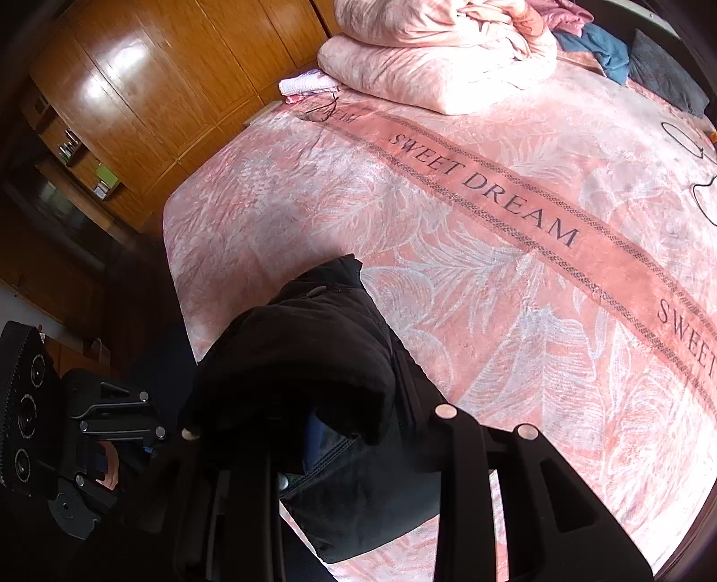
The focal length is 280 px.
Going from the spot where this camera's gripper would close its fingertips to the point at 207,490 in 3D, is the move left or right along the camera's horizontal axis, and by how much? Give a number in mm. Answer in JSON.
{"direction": "left", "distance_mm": 43}

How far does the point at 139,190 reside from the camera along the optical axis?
4.742 feet

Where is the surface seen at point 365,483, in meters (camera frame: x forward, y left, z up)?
(0.218, -0.005, -0.182)

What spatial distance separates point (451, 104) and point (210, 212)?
26.14 inches

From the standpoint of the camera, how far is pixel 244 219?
0.563 metres

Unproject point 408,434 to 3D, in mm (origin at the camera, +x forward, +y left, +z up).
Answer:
(74, -14, -42)

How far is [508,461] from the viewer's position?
0.202 feet

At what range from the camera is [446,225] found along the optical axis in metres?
0.386

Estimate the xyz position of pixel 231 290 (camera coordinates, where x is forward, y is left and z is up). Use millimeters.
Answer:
(473, 241, 6)

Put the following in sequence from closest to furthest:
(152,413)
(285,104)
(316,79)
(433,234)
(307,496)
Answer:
(152,413)
(307,496)
(433,234)
(316,79)
(285,104)

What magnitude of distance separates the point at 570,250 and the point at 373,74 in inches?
25.88

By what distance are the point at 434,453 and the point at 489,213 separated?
1.273 ft

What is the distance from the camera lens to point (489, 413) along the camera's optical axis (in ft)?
0.843

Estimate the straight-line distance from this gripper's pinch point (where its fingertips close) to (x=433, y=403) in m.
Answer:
0.051

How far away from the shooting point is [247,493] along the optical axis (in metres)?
0.048

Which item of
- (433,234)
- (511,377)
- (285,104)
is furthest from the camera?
(285,104)

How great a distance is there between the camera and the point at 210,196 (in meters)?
0.690

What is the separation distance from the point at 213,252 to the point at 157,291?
58.62 inches

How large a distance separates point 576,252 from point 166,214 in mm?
1160

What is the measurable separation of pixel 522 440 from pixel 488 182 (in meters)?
0.439

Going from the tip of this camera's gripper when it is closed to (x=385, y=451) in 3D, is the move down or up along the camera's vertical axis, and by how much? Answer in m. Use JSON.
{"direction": "down", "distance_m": 0.114}

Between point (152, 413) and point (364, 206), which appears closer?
point (152, 413)

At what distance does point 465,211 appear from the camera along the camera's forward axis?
0.386m

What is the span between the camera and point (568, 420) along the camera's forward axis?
217 mm

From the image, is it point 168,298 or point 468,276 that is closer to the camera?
point 468,276

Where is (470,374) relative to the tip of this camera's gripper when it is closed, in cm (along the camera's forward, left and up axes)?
(15.6, -12.4, -5.6)

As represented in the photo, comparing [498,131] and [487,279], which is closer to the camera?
[487,279]
